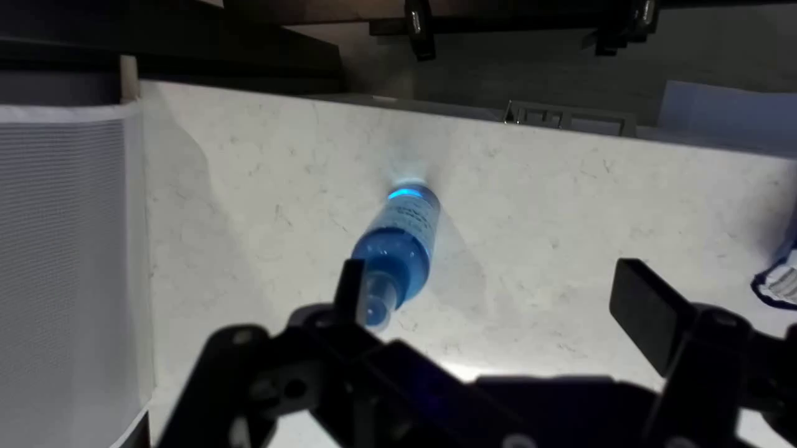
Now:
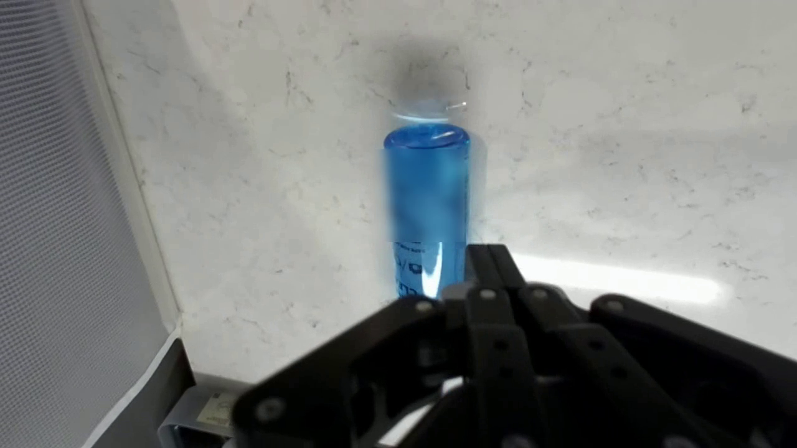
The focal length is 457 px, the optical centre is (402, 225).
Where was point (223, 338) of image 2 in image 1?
hidden
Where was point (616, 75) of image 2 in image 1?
[482, 221]
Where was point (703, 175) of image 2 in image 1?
[540, 285]
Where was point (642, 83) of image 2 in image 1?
[497, 227]
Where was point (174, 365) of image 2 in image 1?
[138, 436]
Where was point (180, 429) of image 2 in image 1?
out of view
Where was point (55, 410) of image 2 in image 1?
out of view
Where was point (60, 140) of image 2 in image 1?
[118, 241]
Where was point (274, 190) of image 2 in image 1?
[254, 284]
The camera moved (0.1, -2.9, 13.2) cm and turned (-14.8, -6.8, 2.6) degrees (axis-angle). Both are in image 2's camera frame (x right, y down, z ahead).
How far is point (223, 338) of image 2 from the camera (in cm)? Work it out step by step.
Match in image 1: hidden, so can't triangulate
Depth ~ 41.4 cm
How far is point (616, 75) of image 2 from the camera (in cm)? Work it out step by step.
Match in image 1: (482, 221)
Lens distortion: small
Without the rotation = (482, 221) rotated by (14.8, 6.8, -2.6) degrees = (541, 93)
Shift in x = 541 - 616 = -75 px
Pixels from centre = 541 - 402 = 139 px
Depth = (focal length * move right - pixels from centre * move ahead) / shift = (457 * 0.1 - 139 * 13.2) / (-75) = (45.7 - 1834.8) / (-75) = -1789.1 / (-75) = 23.9 cm
